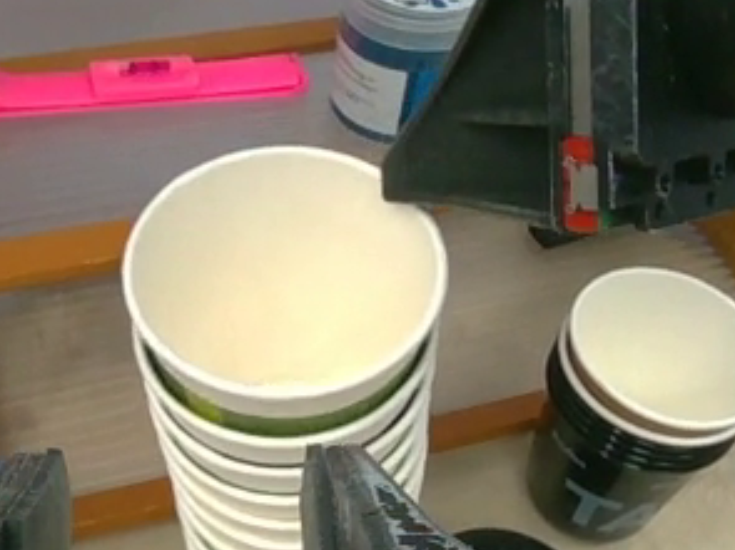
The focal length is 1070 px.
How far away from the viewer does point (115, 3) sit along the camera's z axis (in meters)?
0.54

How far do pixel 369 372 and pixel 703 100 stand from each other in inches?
4.02

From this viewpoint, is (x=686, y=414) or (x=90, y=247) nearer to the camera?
(x=90, y=247)

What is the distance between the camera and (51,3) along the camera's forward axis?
20.30 inches

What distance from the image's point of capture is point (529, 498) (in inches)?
22.16

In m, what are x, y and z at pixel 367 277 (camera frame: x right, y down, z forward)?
(-0.001, 0.001, 0.321)

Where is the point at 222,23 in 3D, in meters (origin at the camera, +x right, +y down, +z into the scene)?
(-0.079, -0.135, 0.572)

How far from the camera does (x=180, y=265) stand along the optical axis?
0.31m

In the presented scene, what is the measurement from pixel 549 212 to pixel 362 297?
0.09 m

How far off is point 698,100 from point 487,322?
1.391 feet

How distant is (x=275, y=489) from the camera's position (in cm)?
30.8

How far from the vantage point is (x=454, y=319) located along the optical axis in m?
0.64

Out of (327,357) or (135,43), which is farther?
(135,43)

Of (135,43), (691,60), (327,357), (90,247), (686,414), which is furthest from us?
(135,43)

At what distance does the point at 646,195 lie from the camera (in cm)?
22.5

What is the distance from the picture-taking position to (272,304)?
33.0 cm

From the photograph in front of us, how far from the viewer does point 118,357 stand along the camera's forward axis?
0.58 m

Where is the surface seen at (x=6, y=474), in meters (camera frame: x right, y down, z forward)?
(-0.044, 0.024, 0.124)

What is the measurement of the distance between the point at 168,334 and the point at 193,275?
20 millimetres

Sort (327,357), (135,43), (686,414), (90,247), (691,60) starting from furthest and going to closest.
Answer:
(135,43) → (686,414) → (90,247) → (327,357) → (691,60)

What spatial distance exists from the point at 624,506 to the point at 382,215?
0.26 m

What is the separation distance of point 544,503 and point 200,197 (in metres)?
0.31

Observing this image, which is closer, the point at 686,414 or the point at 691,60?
the point at 691,60
